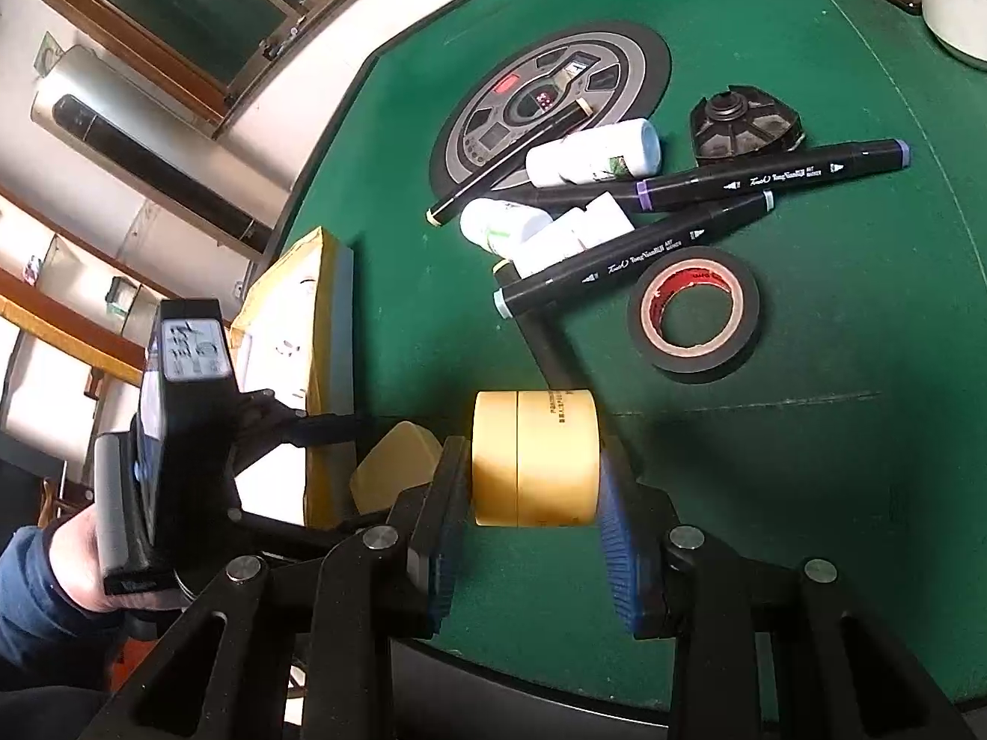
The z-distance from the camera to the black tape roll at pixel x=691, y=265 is 19 centimeters.
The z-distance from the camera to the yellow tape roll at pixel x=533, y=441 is 10 centimeters.
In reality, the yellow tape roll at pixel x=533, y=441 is 3 centimeters wide.
